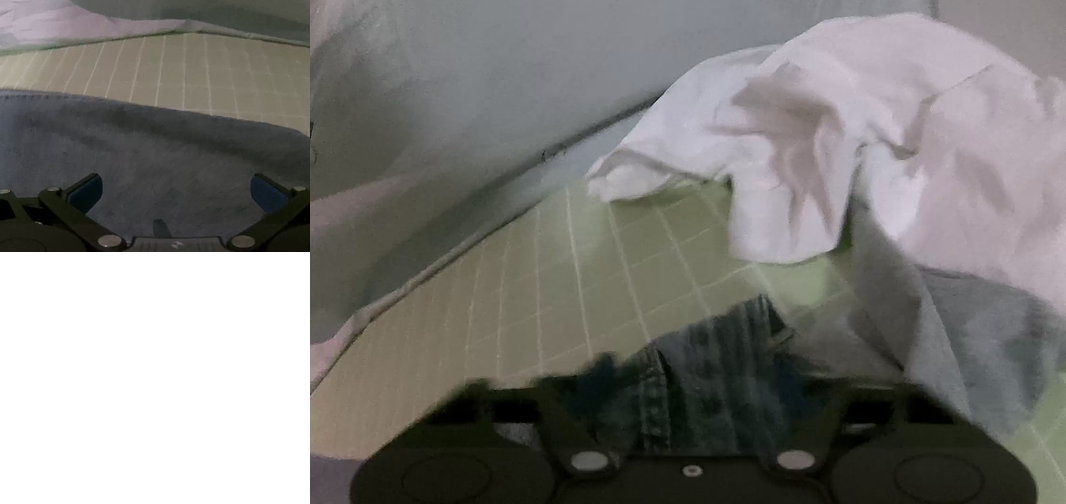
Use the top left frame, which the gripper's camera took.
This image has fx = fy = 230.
Q: If you measured from the camera, how much farther would pixel [206, 14] be than pixel [137, 180]?
Options: 5 in | 8 in
A: 5 in
Q: So how far away from us is the green checked mat at [192, 71] in this picture?
Options: 5 in | 14 in | 7 in | 10 in
A: 14 in
Q: camera to pixel [292, 57] distance pls
Options: 15 in | 24 in | 39 in
A: 15 in
Q: nearer the camera? pixel [51, 55] or pixel [259, 235]
Options: pixel [259, 235] | pixel [51, 55]
A: pixel [259, 235]
Q: How far is pixel [69, 75] from me, looking through this camera?
Options: 77 in | 44 in | 25 in | 14 in
A: 14 in
Q: Distance of pixel [175, 77] from the lens?
Options: 21 in | 31 in | 14 in
A: 14 in
